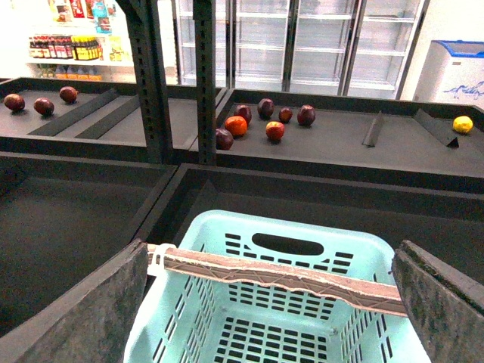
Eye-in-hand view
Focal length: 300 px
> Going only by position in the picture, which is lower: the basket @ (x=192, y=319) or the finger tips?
the basket @ (x=192, y=319)
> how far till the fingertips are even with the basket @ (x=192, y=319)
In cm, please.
18.3 cm
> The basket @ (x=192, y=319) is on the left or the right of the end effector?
left
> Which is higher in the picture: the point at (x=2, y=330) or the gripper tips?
the gripper tips
